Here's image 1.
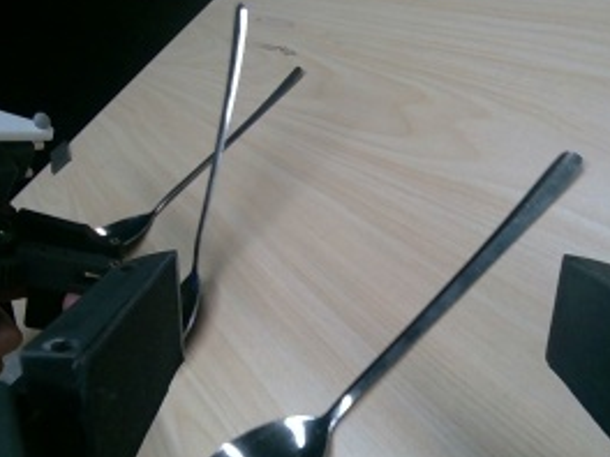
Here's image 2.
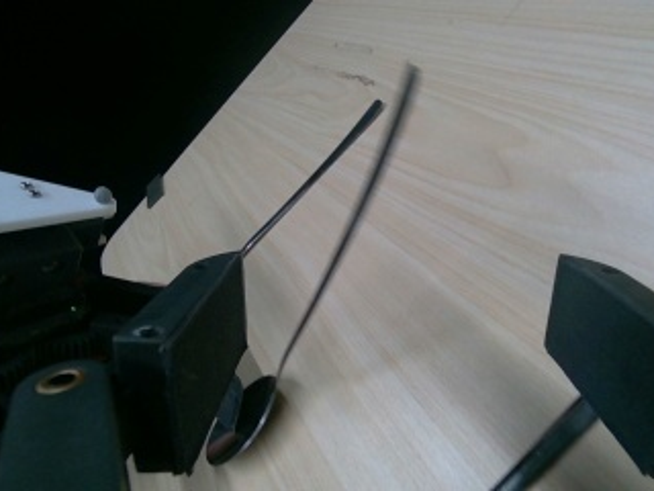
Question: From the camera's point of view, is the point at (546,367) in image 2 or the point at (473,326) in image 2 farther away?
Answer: point at (473,326) in image 2

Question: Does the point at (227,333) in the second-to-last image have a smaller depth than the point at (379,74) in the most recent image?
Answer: yep

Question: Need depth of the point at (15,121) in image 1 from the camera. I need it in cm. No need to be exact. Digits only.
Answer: 23

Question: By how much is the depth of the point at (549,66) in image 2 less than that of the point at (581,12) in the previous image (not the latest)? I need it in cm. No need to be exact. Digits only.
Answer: 3

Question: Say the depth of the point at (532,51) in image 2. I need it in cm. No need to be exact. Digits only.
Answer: 21

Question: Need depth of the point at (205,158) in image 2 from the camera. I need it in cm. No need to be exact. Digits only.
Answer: 41

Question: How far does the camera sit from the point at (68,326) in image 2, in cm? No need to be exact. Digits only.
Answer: 20

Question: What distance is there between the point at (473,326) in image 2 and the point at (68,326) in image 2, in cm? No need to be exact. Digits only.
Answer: 17

